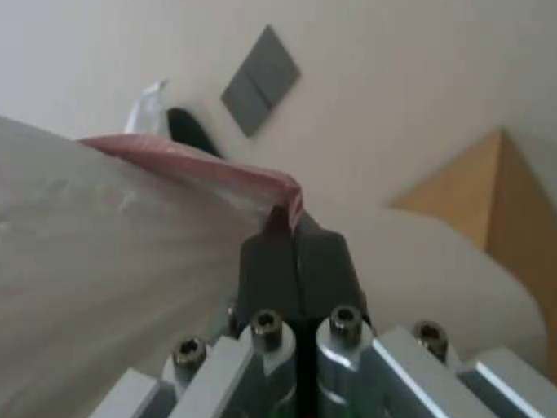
Depth check: which is nearer the camera, the surface at (530, 41) or the surface at (33, 46)?
The surface at (530, 41)
Tell me the distance from the viewpoint to the surface at (211, 57).
Roughly 798 mm
How far into the scene is the surface at (463, 112), counting from the camera?
Roughly 606 mm
